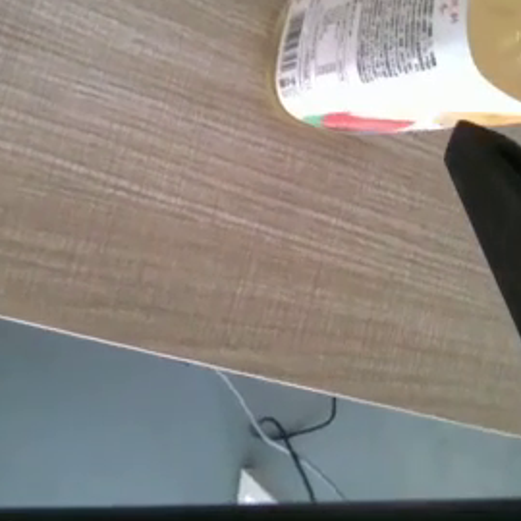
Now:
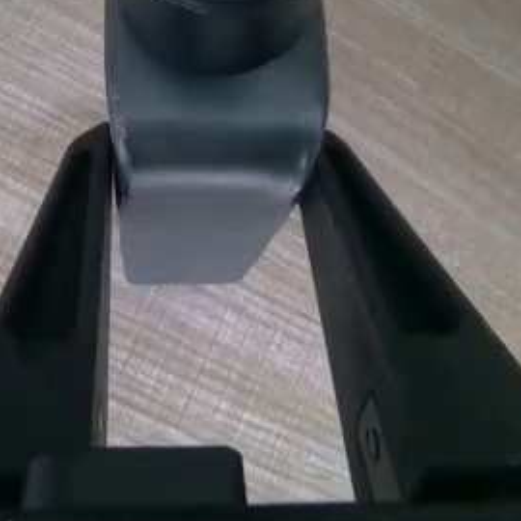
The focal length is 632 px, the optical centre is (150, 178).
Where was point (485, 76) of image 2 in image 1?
out of view
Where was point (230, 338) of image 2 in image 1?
out of view
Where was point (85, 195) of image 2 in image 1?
on the gripper
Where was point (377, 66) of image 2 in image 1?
out of view
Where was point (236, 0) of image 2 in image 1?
out of view
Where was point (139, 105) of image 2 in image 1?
out of view
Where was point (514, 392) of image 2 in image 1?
on the gripper
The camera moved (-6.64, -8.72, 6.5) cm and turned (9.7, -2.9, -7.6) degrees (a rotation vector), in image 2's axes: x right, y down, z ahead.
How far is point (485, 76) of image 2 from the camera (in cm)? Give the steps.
Match in image 1: out of view, so can't triangulate
Estimated depth: about 23.8 cm
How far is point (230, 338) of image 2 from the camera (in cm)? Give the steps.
Match in image 1: out of view, so can't triangulate
Estimated depth: about 20.2 cm
